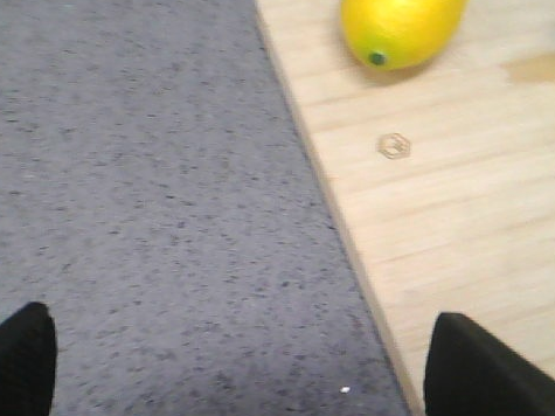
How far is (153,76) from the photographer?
341mm

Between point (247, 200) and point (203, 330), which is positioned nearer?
point (203, 330)

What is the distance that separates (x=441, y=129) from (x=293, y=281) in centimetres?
11.5

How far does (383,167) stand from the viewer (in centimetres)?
29.6

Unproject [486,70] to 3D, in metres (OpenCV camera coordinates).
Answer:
(0.120, -0.079, 0.337)

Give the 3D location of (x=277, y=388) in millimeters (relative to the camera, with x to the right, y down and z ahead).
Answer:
(0, 79, 256)

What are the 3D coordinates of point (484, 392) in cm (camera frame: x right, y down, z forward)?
(3.4, 3.0, 9.8)

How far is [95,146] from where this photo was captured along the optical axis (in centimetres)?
31.2

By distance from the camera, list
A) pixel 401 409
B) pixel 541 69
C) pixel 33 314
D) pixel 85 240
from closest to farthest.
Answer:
pixel 33 314
pixel 401 409
pixel 85 240
pixel 541 69

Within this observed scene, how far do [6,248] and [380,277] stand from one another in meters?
0.18

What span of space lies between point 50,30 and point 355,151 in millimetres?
208

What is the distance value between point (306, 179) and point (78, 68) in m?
0.15

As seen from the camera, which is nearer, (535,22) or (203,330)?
(203,330)

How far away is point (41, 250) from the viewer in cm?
28.0

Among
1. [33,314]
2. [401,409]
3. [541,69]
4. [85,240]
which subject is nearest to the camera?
[33,314]

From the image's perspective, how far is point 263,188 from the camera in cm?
30.6

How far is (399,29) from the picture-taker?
289 millimetres

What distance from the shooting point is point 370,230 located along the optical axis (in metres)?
0.28

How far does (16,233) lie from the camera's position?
0.929 feet

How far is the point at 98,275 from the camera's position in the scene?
0.28 m

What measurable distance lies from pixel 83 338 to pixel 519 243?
20.6cm

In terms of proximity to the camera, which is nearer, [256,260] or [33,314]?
[33,314]

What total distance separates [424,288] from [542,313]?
51 mm
